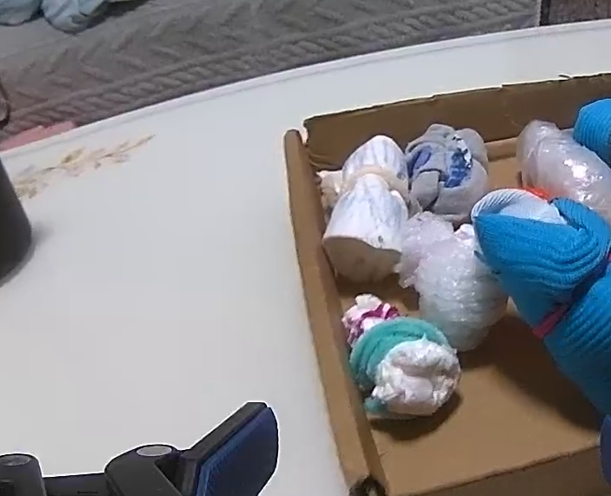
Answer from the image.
distance from the shallow cardboard tray near 515,490 to point 238,309? No need to be exact. -> 17 cm.
Tell me the distance from the viewpoint to the blue rolled sock near 567,307. No need to be exact. -> 20 cm.
What's the depth to point 361,397? No need to be exact. -> 25 cm.
does the shallow cardboard tray near 515,490 sit further than 10 cm away from the lens -> Yes.
Range to point 149,153? No need to be exact. -> 47 cm.
Give me the depth of point 238,309. No need to be exact. -> 32 cm.
